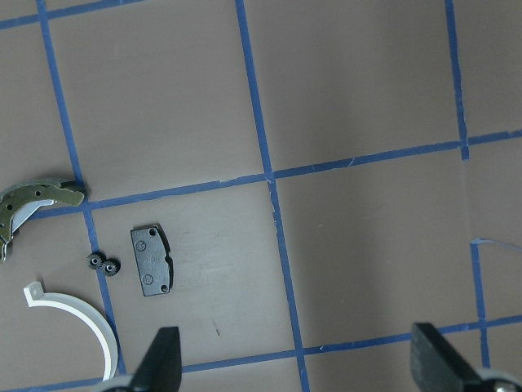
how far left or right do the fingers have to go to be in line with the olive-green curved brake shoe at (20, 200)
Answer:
Left by 0.316 m
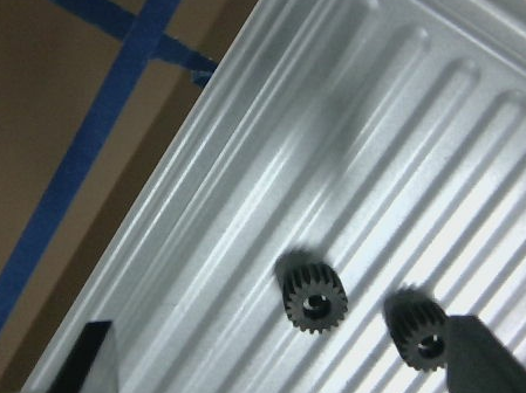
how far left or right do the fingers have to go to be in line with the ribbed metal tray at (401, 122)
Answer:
Right by 0.043 m
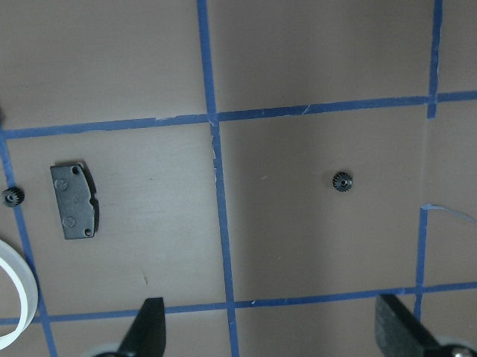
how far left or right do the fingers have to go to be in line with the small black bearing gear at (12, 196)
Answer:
Left by 0.277 m
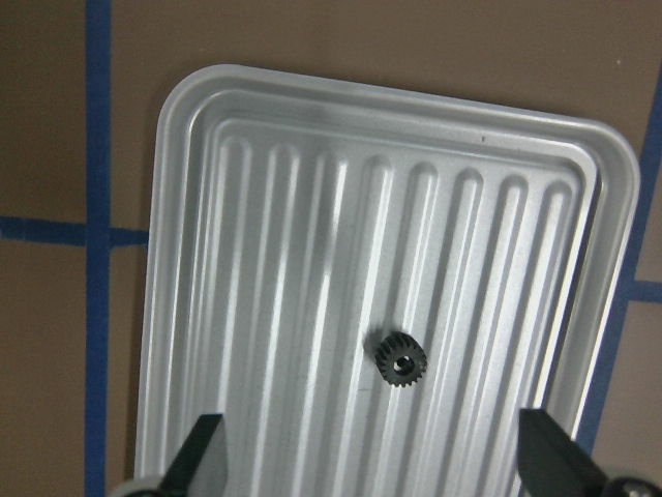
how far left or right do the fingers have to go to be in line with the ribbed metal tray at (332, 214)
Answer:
Left by 0.012 m
